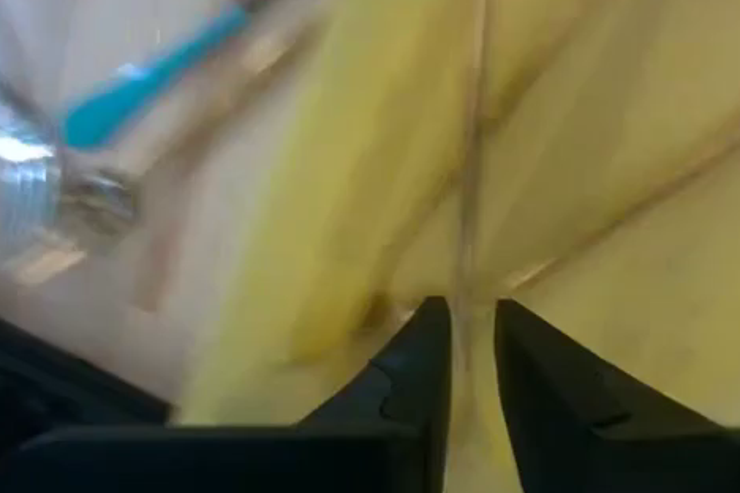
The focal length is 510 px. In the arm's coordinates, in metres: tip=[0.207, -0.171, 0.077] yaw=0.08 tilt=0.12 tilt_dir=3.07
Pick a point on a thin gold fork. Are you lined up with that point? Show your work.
Thin gold fork: at (475, 179)
Going straight down, the gripper lands at: (483, 200)
Error right in the picture ≈ -0.003 m
Error up in the picture ≈ 0.008 m
Picture right, in the arm's axes = (cos(yaw), sin(yaw)) = (cos(0.08), sin(0.08)) = (0.997, 0.080)
Picture up, in the arm's axes = (-sin(yaw), cos(yaw)) = (-0.080, 0.997)
Move = error right * picture right + error up * picture up = -0.003 * (0.997, 0.080) + 0.008 * (-0.080, 0.997) = (-0.004, 0.008) m
Target = tip + move = (0.207, -0.171) + (-0.004, 0.008) = (0.203, -0.163) m
Distance to move = sqrt((-0.004)^2 + 0.008^2) = 0.009 m
Lined up (within 0.02 m)? 0.009 < 0.02, so yes
